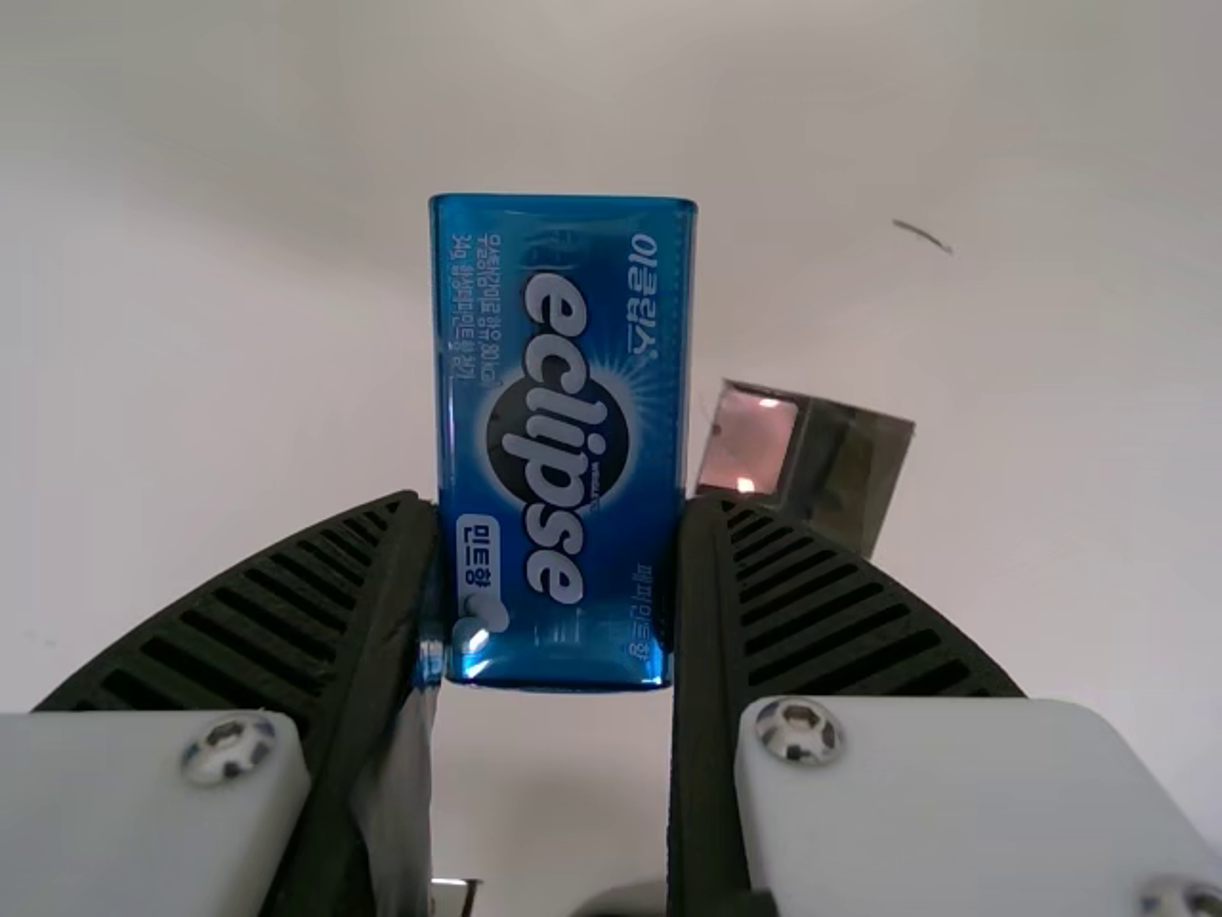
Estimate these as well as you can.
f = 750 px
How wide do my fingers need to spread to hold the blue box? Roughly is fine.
Roughly 4cm.
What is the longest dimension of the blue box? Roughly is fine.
Roughly 7cm.
